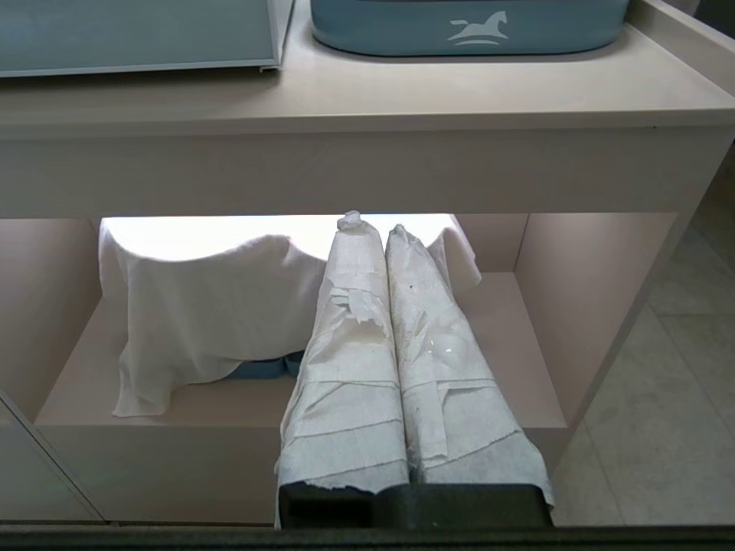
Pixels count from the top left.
Operator: Of the surface at 628,321 and the counter at 308,99, which has the smaller depth?
[a] the surface at 628,321 [b] the counter at 308,99
Robot: [b]
Operator: Of the surface at 227,377 and the surface at 541,200, which has the smaller depth?
[a] the surface at 541,200 [b] the surface at 227,377
Robot: [a]
Operator: Estimate depth: the surface at 557,80.
[a] 0.286 meters [b] 0.453 meters
Robot: [b]
